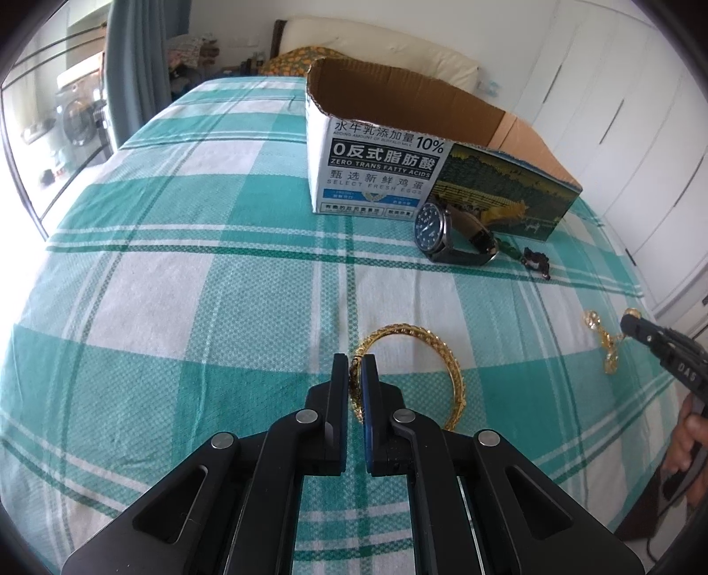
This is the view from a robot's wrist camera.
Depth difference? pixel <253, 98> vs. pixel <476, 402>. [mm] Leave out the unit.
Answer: 214
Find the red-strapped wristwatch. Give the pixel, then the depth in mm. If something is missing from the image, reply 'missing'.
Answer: missing
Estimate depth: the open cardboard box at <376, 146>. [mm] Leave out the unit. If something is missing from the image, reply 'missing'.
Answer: 160
